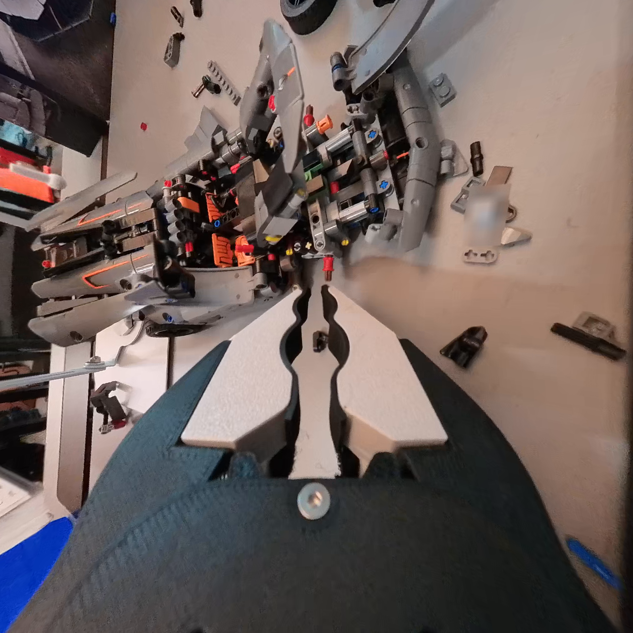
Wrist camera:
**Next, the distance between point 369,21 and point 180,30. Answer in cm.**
about 24.2 cm

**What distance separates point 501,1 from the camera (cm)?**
about 13.6 cm

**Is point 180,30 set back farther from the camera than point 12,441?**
no

